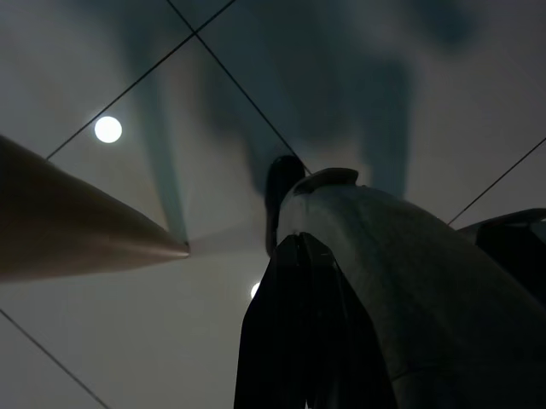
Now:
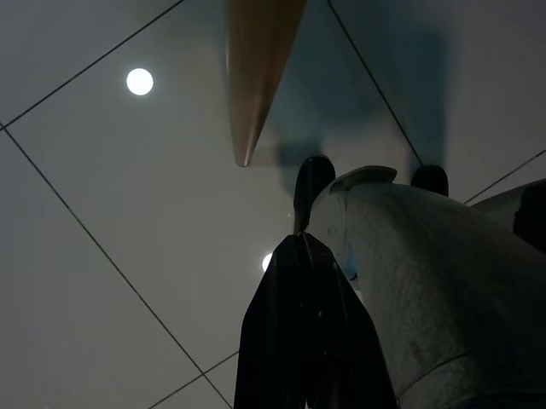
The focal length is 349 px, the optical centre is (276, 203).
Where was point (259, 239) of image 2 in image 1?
[216, 343]
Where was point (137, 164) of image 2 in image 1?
[87, 286]
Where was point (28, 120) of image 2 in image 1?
out of view
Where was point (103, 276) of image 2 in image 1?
[64, 397]
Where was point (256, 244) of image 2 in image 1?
[213, 347]
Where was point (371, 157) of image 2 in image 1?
hidden
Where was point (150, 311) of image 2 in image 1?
out of view
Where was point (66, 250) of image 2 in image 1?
[24, 376]
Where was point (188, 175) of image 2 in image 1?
[138, 291]
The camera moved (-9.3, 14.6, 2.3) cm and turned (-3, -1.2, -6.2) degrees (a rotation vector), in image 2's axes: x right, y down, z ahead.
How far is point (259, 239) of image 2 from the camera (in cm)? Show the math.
In image 1: (216, 343)
Lens distortion: small
With the camera's turn undone = (216, 343) rotated by (3, 1.2, 6.2) degrees = (211, 315)
Disparity in y = 315 - 239 = 76 px
Pixels from centre = 315 - 203 = 112 px
Depth = (focal length × move down - pixels from centre × move ahead) / disparity = (349 × 14.6 - 112 × 2.3) / 76 = (5095.4 - 257.6) / 76 = 4837.8 / 76 = 63.7 cm
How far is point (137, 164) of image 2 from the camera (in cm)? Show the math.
In image 1: (87, 286)
Lens distortion: small
With the camera's turn undone = (87, 286) rotated by (3, 1.2, 6.2) degrees = (91, 246)
Disparity in y = 246 - 164 = 82 px
Pixels from centre = 246 - 203 = 43 px
Depth = (focal length × move down - pixels from centre × move ahead) / disparity = (349 × 14.6 - 43 × 2.3) / 82 = (5095.4 - 98.9) / 82 = 4996.5 / 82 = 60.9 cm
